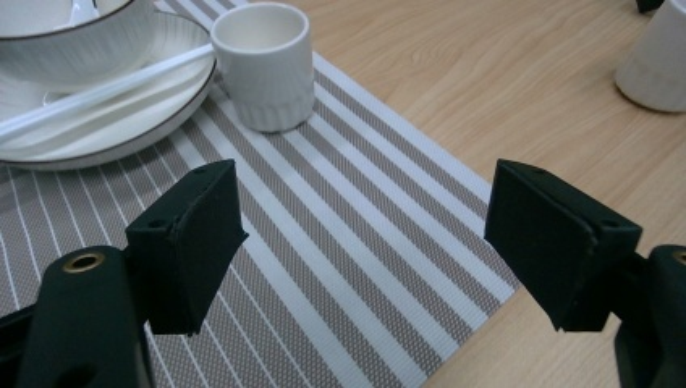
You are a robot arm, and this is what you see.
The white plate at (122,122) is at a depth of 0.252 meters.
Measured from the camera, the small white cup at (264,65) is 0.214 meters away.
In the real scene, the white plate at (122,122) and the small white cup at (264,65) are separated by 0.121 meters, point to point.
The surface at (656,60) and the surface at (649,236) are 0.136 meters apart.
